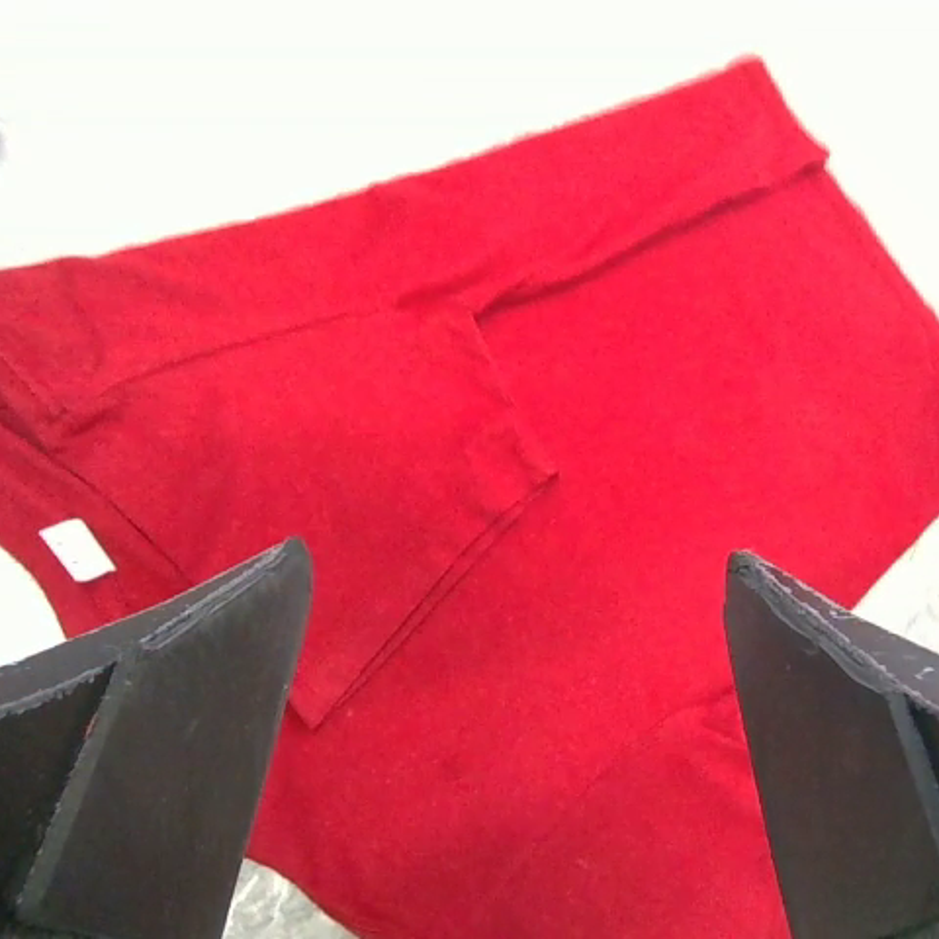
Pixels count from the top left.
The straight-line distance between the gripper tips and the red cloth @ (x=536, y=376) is 0.311 m.
